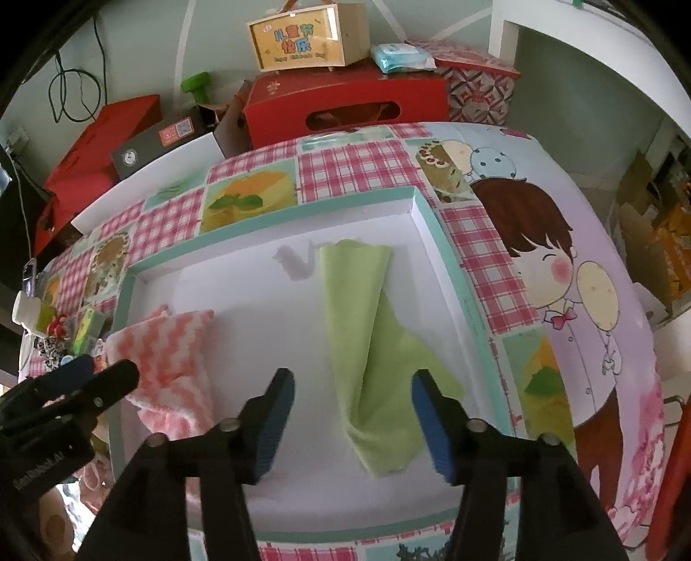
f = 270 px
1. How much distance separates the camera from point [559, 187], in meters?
Point [559, 187] sits about 0.216 m away.
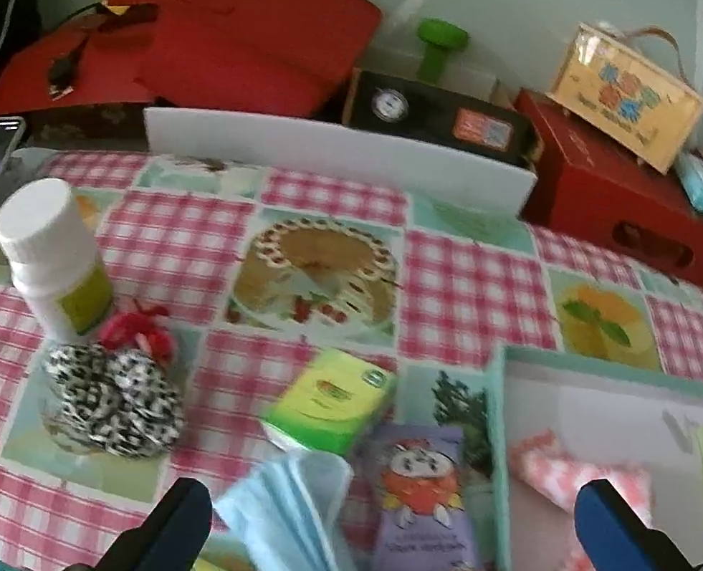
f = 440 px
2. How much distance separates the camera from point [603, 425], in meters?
Point [603, 425] sits about 0.259 m away.
